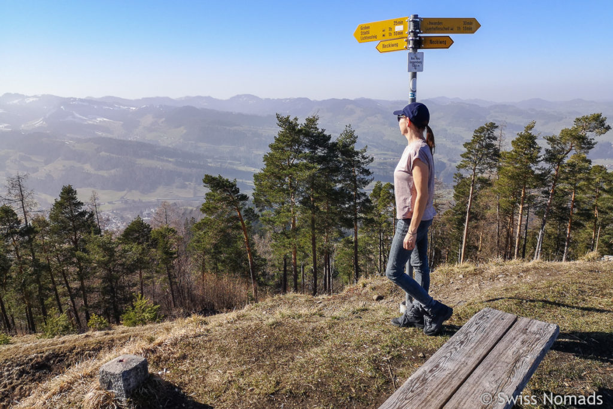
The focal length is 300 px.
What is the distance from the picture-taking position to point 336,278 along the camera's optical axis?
47844 millimetres

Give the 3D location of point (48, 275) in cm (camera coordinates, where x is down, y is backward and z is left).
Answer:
(537, -2320, 1961)

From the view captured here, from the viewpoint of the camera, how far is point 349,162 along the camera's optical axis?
20984mm

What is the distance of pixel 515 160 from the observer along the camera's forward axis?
22.2m

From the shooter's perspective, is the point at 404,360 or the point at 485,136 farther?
the point at 485,136

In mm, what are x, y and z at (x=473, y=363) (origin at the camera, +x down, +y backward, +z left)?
(1308, -2506, -1370)

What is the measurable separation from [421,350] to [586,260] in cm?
773

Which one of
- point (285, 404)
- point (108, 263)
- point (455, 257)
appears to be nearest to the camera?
point (285, 404)

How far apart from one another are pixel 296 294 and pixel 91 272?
66.5ft

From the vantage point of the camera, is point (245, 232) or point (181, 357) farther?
point (245, 232)

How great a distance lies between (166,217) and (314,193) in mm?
25444

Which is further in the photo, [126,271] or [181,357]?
[126,271]

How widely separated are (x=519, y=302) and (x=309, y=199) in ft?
46.2

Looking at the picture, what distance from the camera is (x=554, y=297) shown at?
5391 mm

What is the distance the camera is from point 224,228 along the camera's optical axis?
21.2m

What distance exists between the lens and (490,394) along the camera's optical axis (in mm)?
2176

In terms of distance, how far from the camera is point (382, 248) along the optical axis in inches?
1246

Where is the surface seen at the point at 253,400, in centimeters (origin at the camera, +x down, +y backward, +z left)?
(219, -340, 59)

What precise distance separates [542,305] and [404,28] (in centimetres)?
494

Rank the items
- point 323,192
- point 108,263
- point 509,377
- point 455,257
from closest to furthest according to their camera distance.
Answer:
point 509,377
point 323,192
point 108,263
point 455,257

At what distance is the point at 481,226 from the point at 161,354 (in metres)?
35.3

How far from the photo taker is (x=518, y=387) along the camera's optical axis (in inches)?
88.4

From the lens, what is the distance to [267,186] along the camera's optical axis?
19438 millimetres
